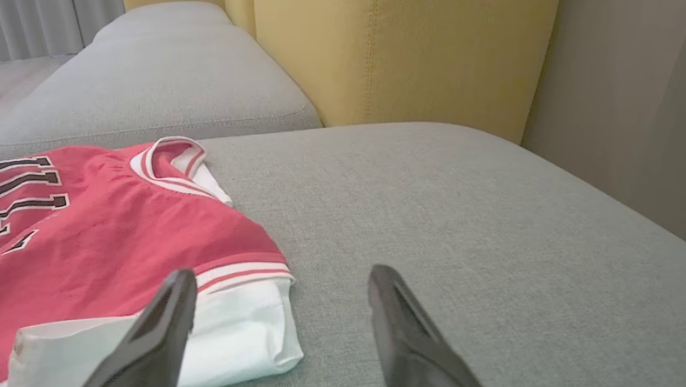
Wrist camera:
What is the direct line distance between the spot at <209, 38> and the spot at <261, 386>, in centimeters? Leave out the unit.
Answer:
119.0
Taking 31 cm as the threshold, is the spot at <261, 386> beyond it from the camera?
Answer:
No.
Say whether the spot at <681, 319> is located less than 56 cm from the camera that shot this.
Answer:
Yes.
Find the distance between the spot at <653, 298> and the camera. Give it in centimeters. Leave out the unit.
Answer:
27.8
